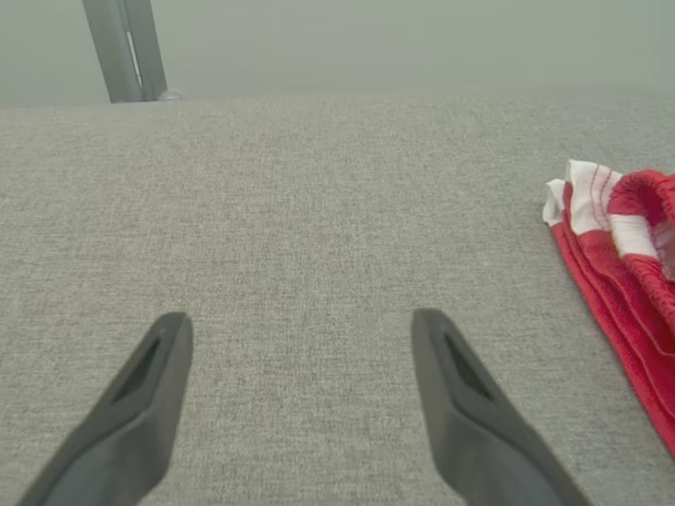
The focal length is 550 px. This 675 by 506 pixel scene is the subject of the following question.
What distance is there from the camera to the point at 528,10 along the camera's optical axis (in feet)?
2.129

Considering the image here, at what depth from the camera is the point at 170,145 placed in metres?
0.304

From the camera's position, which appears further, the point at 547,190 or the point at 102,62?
the point at 102,62

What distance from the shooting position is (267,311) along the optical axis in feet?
0.661

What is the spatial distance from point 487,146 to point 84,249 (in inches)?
8.38

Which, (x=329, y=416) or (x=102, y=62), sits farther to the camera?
(x=102, y=62)

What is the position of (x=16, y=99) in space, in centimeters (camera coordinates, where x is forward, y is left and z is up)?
(65.1, 39.4, 19.0)

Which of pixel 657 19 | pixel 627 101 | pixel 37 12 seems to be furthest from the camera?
pixel 657 19

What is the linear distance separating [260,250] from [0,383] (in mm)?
108

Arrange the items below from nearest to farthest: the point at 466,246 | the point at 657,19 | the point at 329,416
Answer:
the point at 329,416
the point at 466,246
the point at 657,19

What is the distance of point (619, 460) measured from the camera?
165 mm

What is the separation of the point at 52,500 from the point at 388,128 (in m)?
0.290

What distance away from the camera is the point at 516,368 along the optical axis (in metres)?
0.188

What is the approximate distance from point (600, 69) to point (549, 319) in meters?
0.593

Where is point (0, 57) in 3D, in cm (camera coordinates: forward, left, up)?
(61.9, 39.4, 23.0)

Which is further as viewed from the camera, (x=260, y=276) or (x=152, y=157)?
(x=152, y=157)

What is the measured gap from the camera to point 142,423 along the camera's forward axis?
77 mm

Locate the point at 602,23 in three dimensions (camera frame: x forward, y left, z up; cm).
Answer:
(66.2, -29.6, 25.8)

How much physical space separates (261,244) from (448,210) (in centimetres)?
8.7

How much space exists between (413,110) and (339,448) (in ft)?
0.801

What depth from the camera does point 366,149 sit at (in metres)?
0.303

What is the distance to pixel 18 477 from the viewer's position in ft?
0.486

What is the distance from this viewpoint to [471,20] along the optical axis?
2.133 feet
